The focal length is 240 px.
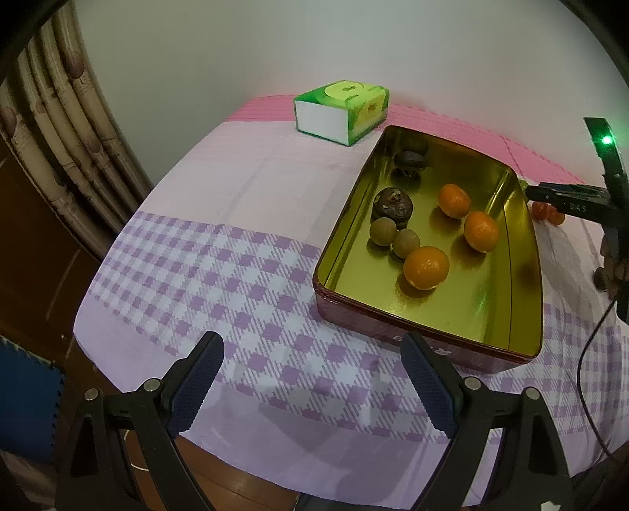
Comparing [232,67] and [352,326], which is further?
[232,67]

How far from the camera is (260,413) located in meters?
0.148

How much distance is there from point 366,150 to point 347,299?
241 mm

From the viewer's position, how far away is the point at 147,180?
0.849 m

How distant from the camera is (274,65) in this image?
1.255ft

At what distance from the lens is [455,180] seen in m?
0.256

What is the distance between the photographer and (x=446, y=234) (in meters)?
0.215

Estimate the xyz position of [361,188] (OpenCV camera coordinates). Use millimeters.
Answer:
(42, -69, 202)

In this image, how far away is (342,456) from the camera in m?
0.128

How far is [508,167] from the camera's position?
0.201 meters

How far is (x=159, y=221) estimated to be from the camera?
258 mm

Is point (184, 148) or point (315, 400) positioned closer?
point (315, 400)

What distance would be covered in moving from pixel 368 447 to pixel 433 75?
0.552 meters

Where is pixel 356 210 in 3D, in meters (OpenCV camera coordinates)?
(0.039, -0.051, 0.207)

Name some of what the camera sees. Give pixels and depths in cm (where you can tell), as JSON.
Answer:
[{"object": "green tissue box", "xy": [341, 110], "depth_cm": 26.4}, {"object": "gold-lined tin", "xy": [531, 275]}, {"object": "curtain", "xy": [59, 138]}]

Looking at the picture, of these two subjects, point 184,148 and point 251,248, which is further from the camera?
point 184,148

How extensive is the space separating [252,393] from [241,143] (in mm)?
344

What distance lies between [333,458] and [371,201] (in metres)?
0.231
